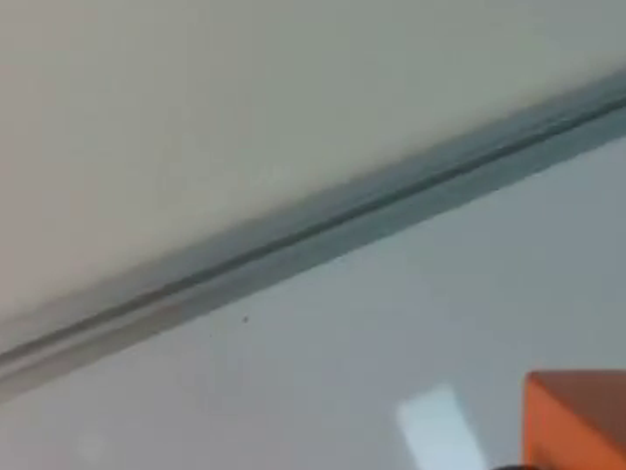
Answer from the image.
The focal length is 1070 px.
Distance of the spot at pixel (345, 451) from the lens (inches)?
The spot at pixel (345, 451) sits about 10.9 inches away.

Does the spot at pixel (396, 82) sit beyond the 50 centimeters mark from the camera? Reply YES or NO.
NO

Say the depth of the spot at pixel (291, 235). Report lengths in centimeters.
Roughly 28.0 centimeters from the viewpoint.

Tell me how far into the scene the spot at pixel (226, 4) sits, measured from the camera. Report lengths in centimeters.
28.4 centimeters or so.

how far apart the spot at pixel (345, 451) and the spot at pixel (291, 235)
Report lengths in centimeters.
They're about 5.8 centimeters apart.

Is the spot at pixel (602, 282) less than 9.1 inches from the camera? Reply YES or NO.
NO

